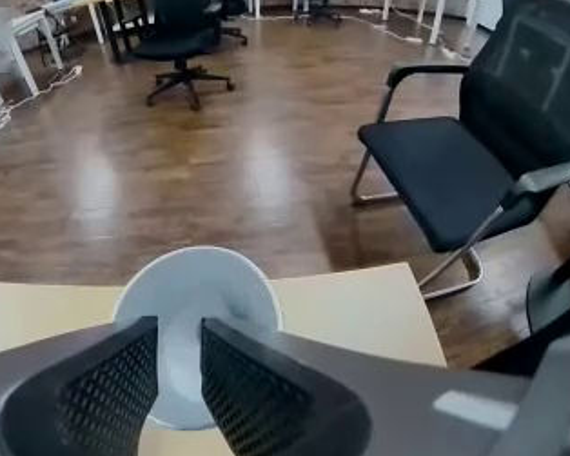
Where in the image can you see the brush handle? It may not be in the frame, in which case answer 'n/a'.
n/a
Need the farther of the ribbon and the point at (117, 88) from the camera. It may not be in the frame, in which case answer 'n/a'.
n/a
